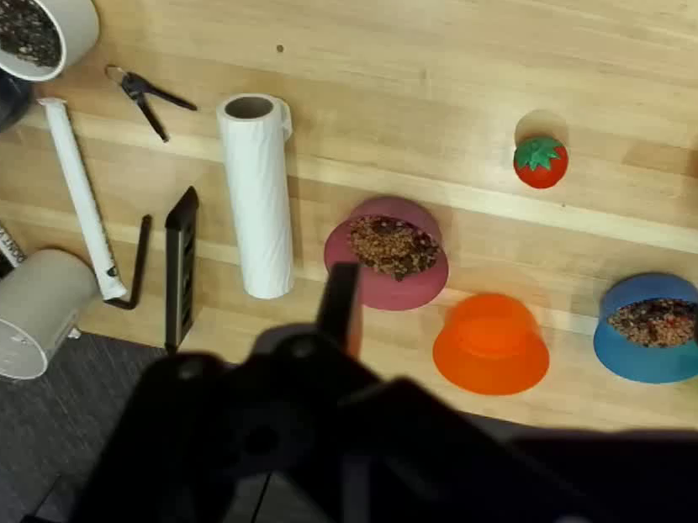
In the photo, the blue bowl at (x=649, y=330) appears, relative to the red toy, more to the right.
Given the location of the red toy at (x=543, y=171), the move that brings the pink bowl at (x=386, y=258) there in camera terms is 13.3 cm right, 7.7 cm up and 11.8 cm back.
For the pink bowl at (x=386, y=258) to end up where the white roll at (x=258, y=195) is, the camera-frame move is 11.2 cm left, 6.0 cm up and 6.0 cm back.
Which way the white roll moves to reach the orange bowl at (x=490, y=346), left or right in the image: right.
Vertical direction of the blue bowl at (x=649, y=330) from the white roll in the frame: down
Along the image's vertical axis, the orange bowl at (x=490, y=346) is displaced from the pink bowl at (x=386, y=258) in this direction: down.
